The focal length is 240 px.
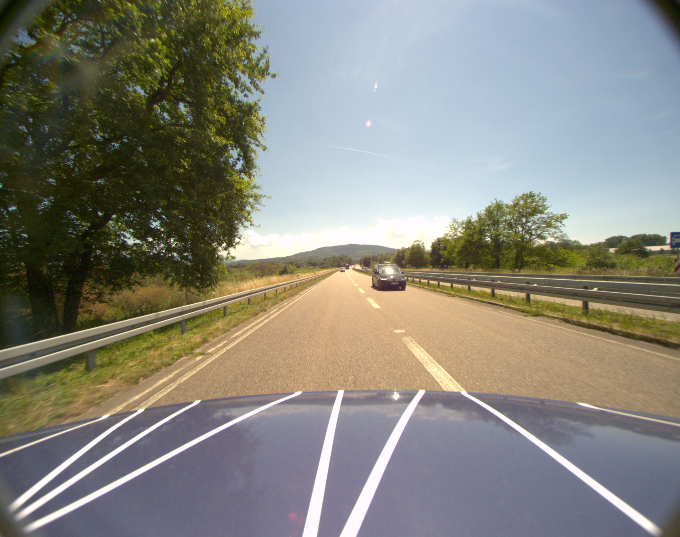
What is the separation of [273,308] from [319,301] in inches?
99.6

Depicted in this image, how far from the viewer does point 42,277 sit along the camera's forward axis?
31.3 ft

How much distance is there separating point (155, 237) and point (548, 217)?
46.5 metres

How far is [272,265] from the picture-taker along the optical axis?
179 ft

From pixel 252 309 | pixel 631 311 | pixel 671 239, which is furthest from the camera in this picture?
pixel 671 239

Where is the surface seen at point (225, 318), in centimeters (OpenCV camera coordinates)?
(-364, 148, 749)

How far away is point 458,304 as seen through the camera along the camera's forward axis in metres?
10.2

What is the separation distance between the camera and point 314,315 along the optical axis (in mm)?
8393

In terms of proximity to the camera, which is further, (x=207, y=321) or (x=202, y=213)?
(x=202, y=213)

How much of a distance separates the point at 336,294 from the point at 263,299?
4.60 m

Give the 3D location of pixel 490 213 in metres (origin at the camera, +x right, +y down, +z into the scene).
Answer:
(24.12, -9.39, 38.70)

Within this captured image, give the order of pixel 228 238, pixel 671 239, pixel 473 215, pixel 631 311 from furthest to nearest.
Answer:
pixel 473 215 → pixel 671 239 → pixel 228 238 → pixel 631 311

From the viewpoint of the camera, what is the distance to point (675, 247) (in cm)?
1237

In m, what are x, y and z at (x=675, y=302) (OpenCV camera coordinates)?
(6.99, 0.65, 4.99)

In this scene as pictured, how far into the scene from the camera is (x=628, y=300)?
19.1 feet

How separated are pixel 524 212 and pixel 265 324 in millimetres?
39963

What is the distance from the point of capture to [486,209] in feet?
127

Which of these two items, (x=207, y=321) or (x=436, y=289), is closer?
(x=207, y=321)

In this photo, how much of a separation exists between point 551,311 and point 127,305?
35328 millimetres

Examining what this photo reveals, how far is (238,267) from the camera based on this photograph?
64241 millimetres

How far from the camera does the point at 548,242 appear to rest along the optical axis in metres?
33.7

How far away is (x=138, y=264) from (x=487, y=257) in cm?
5173
